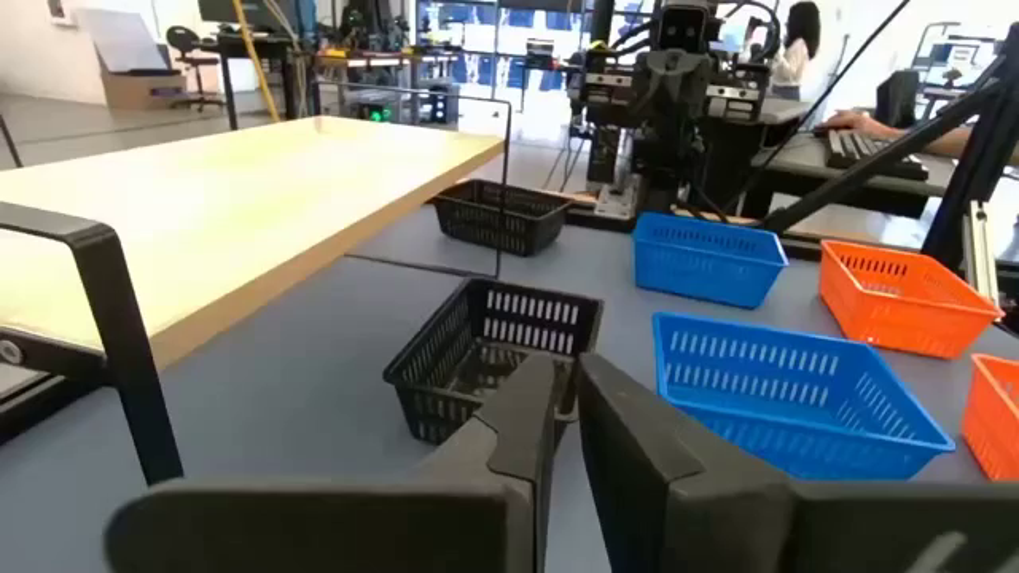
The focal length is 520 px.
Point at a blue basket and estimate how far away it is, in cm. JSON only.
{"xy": [712, 261], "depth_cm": 51.6}
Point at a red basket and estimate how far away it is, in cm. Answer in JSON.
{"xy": [903, 304], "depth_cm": 44.3}
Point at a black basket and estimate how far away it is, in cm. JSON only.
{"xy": [500, 320], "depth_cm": 42.0}
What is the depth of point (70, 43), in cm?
457.3
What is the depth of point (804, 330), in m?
0.500
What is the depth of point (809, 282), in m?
0.613
